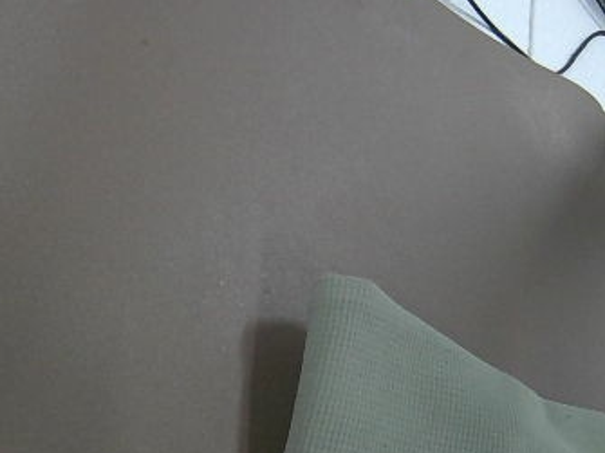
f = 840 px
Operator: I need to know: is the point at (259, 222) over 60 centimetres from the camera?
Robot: No
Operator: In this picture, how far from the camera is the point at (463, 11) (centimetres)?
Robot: 62.3
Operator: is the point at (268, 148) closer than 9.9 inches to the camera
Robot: No
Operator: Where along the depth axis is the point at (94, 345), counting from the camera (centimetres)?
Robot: 24.3
